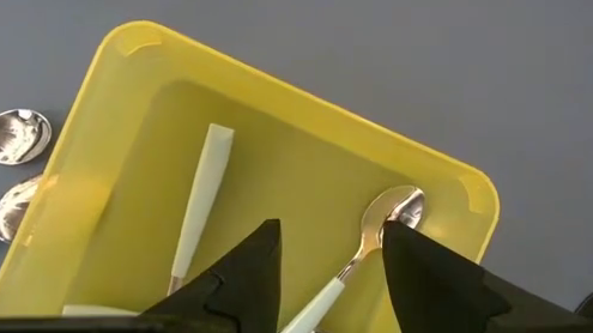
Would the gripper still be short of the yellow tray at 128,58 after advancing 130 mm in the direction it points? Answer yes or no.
no

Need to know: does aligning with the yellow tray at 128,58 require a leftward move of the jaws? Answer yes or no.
yes

